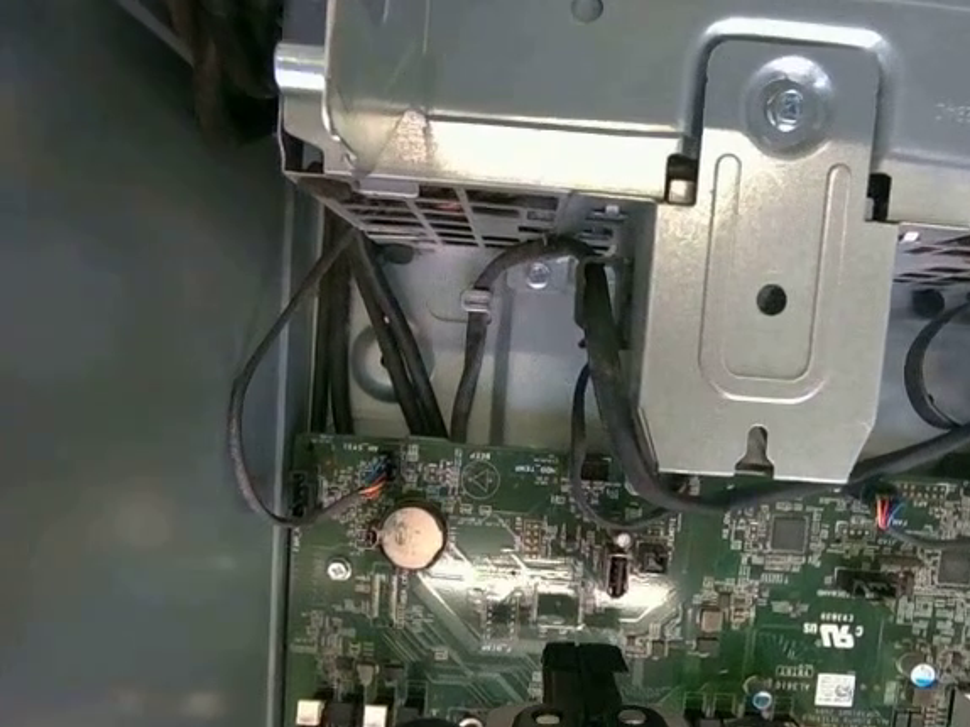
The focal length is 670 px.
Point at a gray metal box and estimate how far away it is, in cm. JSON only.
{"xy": [769, 286], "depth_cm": 13.3}
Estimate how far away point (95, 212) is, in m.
0.115
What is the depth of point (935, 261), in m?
0.175
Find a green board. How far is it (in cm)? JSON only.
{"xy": [509, 584], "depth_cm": 22.3}
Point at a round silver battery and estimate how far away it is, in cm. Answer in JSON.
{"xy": [411, 538], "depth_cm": 21.4}
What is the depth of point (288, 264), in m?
0.202
